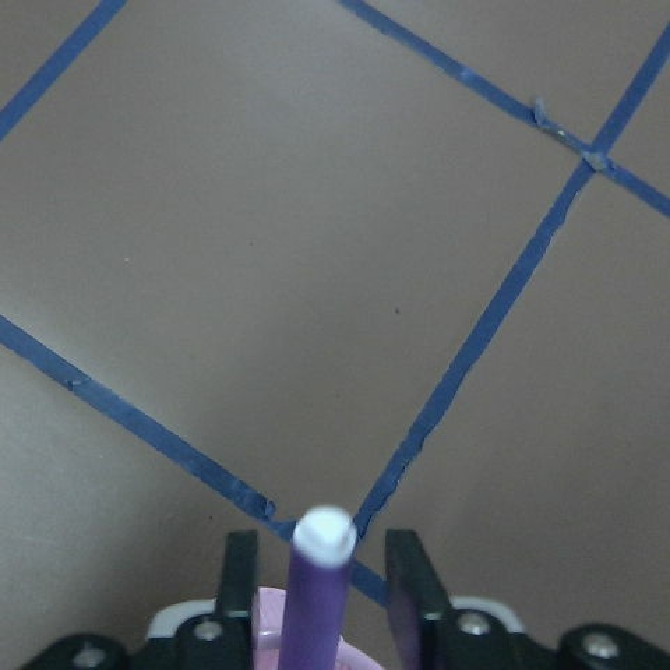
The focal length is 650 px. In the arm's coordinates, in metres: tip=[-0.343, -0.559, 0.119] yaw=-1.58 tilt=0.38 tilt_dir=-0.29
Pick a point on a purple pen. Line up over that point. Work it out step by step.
Purple pen: at (321, 543)
Where the gripper would land: (320, 568)
Offset right in the picture ≈ 0.000 m
Offset up in the picture ≈ 0.006 m
Picture right, in the arm's axes = (cos(yaw), sin(yaw)) = (cos(-1.58), sin(-1.58)) = (-0.009, -1.000)
Picture up, in the arm's axes = (-sin(yaw), cos(yaw)) = (1.000, -0.009)
Move = offset right × picture right + offset up × picture up = 0.000 × (-0.009, -1.000) + 0.006 × (1.000, -0.009) = (0.006, 0.000) m
New position = tip + move = (-0.343, -0.559) + (0.006, 0.000) = (-0.337, -0.559) m
Length of the move = √(0.006² + 0.000²) = 0.006 m
Already lined up (within 0.02 m)? 0.006 < 0.02, so yes
